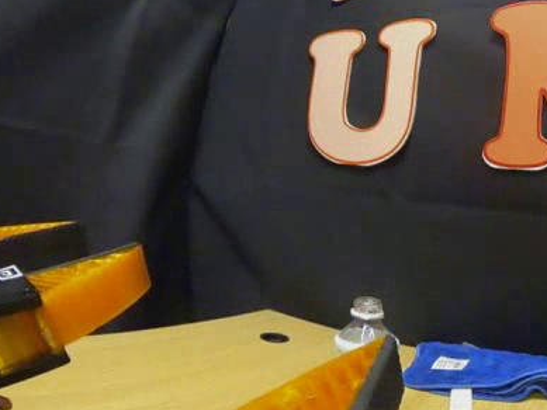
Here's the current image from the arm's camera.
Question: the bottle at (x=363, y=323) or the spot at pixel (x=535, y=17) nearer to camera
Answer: The bottle at (x=363, y=323) is in front.

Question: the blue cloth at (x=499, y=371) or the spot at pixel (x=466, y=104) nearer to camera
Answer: The blue cloth at (x=499, y=371) is in front.

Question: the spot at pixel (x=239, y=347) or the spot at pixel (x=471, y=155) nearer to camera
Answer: The spot at pixel (x=471, y=155) is in front.

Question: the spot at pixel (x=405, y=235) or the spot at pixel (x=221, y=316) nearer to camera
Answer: The spot at pixel (x=405, y=235) is in front.

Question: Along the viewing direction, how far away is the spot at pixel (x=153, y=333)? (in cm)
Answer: Looks like 81.6 cm.

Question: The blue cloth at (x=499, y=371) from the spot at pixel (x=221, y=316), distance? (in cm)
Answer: It's about 72.4 cm.

